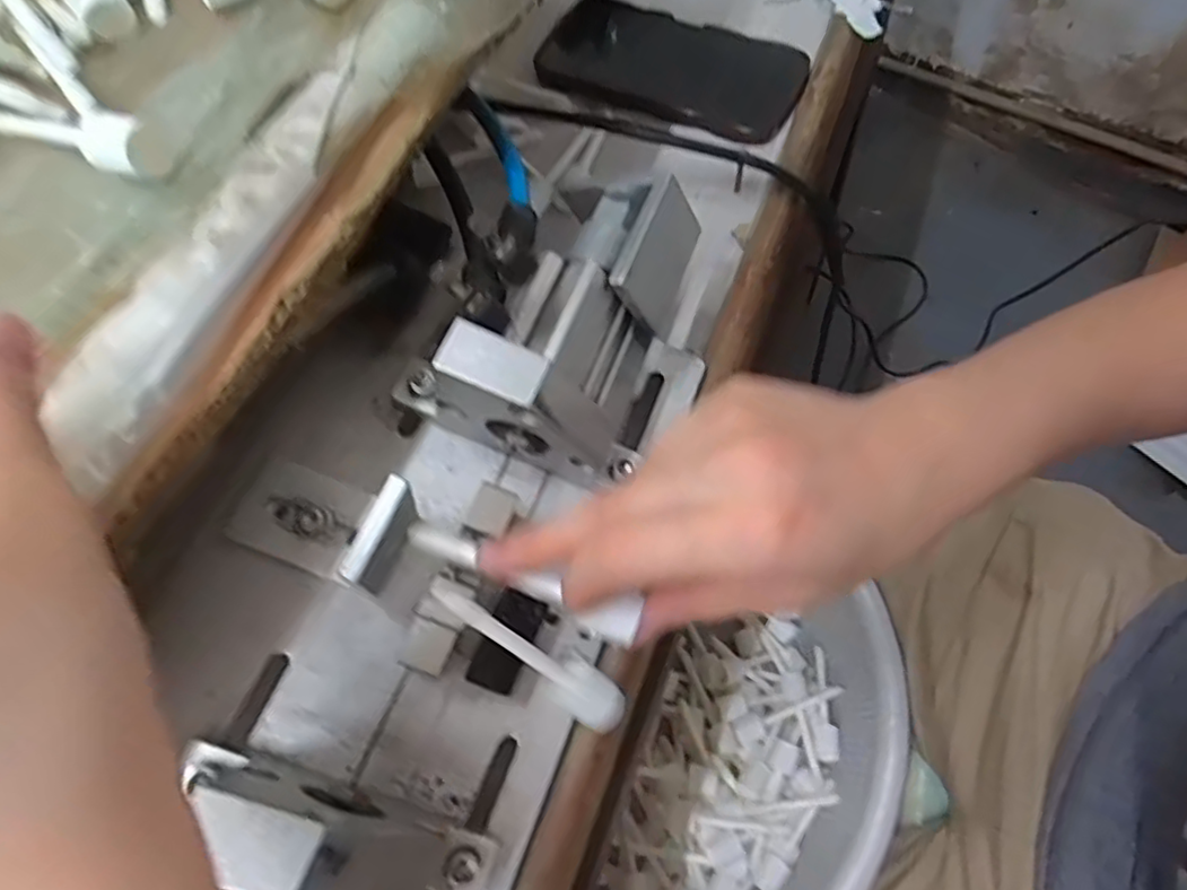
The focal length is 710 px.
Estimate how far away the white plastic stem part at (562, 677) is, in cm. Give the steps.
Endpoints: (440, 576), (617, 727)
True span ≈ 8.5 cm
Span in the image = √((617 − 440)² + (727 − 576)²) = 233 px
Depth = focal length × true span ÷ span in the image = 710 × 8.5 ÷ 233 = 25.9 cm
